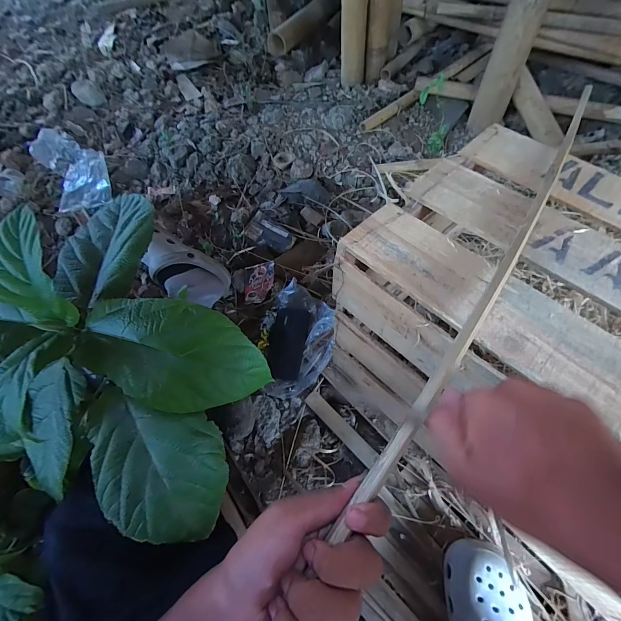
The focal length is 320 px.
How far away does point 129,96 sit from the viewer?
1123 mm

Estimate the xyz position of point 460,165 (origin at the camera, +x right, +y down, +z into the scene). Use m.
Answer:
(0.206, -0.200, 0.444)

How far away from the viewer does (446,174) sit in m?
0.432

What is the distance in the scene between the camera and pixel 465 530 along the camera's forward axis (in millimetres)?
526

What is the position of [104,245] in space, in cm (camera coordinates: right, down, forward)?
(-27.5, -8.7, 43.0)

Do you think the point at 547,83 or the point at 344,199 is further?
the point at 547,83

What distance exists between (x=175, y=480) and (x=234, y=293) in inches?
19.91

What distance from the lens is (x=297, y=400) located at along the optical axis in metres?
0.674

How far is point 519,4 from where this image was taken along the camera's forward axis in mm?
755

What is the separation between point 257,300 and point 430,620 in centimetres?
65.9

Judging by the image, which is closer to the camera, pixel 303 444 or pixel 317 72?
pixel 303 444

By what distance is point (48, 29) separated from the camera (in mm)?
1307

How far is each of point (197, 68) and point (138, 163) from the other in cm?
51.8

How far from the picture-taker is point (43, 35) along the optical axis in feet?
4.226

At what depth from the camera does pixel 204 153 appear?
0.977m

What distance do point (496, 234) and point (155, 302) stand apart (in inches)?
15.31

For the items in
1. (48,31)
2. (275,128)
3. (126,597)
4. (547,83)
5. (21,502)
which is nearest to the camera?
(126,597)

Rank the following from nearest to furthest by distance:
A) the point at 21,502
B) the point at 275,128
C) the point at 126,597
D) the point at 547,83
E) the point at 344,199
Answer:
1. the point at 126,597
2. the point at 21,502
3. the point at 344,199
4. the point at 275,128
5. the point at 547,83

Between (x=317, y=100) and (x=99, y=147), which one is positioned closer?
(x=99, y=147)

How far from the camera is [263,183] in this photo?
0.971 m

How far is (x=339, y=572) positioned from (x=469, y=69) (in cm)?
150.7

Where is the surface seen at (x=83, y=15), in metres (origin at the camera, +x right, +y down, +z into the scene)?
(-0.973, -1.262, 1.378)

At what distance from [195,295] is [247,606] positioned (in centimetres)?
61.9
